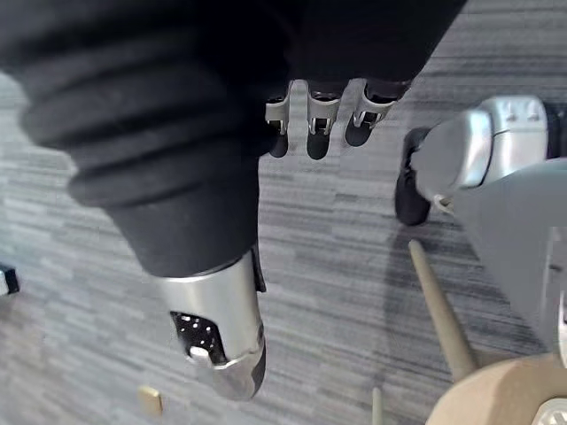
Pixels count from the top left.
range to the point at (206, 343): 9 centimeters
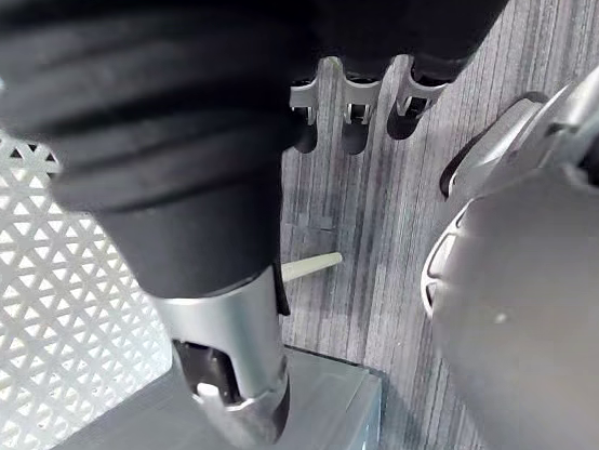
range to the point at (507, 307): 13 centimeters
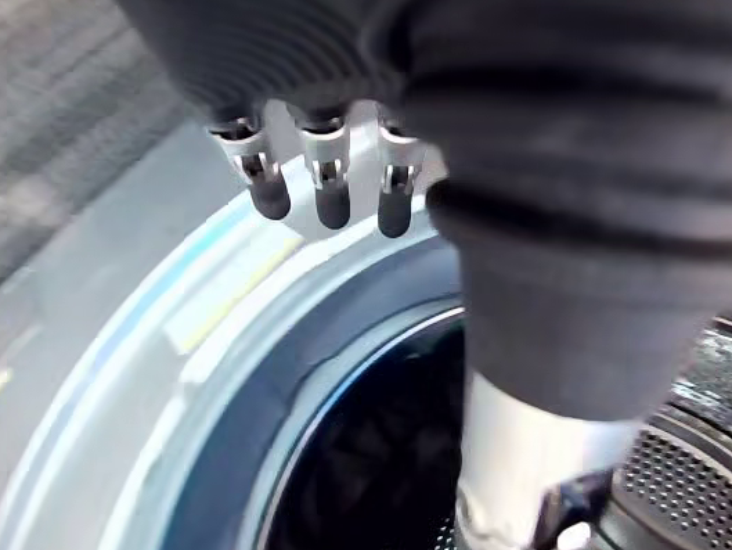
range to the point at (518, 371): 7 centimeters
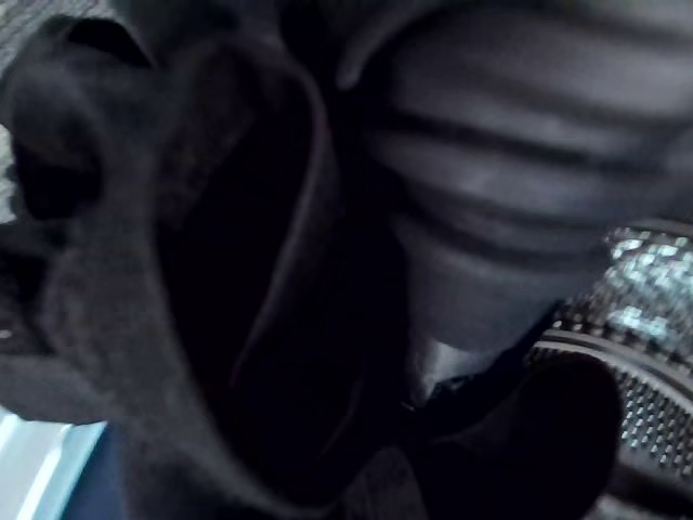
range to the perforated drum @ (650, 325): 34 centimeters
